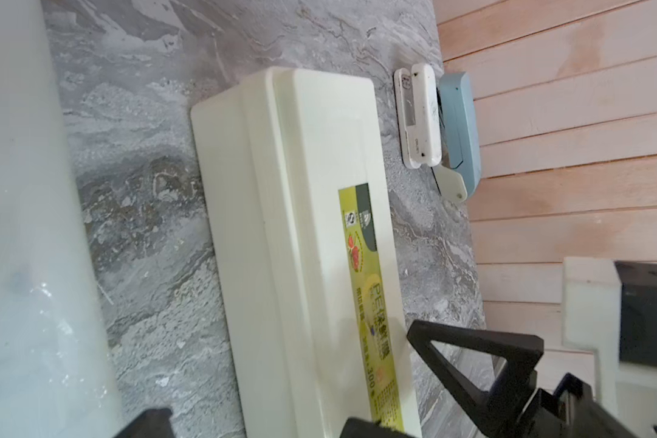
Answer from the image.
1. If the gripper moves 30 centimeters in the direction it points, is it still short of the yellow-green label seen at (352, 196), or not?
no
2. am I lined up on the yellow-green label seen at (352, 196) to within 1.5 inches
yes
